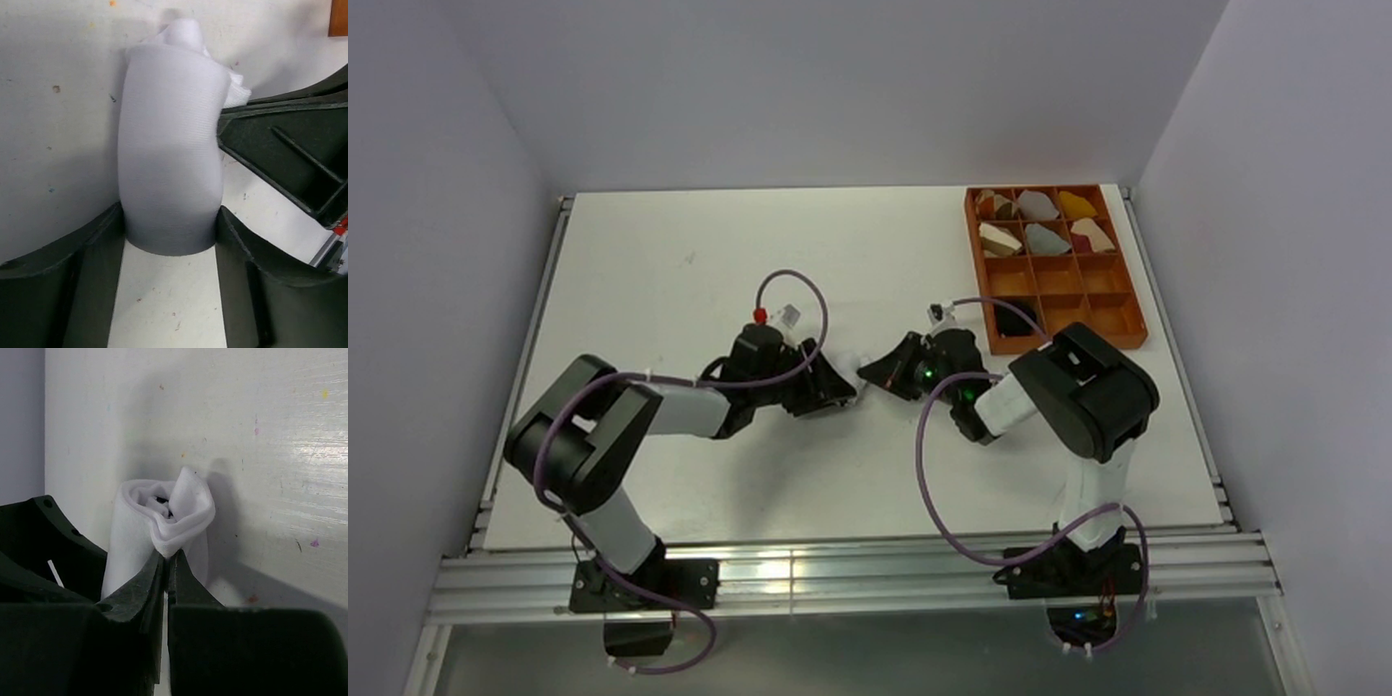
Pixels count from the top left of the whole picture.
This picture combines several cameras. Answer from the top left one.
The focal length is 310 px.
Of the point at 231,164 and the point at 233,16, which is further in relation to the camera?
the point at 231,164

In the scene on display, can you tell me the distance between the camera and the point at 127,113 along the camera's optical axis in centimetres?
13.0

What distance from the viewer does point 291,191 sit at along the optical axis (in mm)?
162

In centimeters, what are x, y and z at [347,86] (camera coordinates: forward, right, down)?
(16.0, 9.3, -4.7)

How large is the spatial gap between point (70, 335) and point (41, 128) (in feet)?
0.243

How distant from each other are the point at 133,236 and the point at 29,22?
0.306 feet

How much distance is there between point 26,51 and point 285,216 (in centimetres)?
28.9

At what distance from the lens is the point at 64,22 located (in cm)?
11.3

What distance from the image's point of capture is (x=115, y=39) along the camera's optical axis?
130mm

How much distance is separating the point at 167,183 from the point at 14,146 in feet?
0.195

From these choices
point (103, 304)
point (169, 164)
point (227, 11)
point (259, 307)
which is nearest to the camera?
point (259, 307)

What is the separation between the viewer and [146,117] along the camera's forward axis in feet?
0.414

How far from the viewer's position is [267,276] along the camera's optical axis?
0.063 meters

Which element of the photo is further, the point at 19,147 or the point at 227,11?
the point at 227,11

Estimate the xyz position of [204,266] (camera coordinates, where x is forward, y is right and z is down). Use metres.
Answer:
(0.226, 0.023, 0.069)

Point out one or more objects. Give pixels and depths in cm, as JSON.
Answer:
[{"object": "white sock", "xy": [168, 141], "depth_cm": 12.7}]

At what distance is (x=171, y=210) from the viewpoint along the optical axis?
132mm

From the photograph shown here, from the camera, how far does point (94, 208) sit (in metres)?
0.142
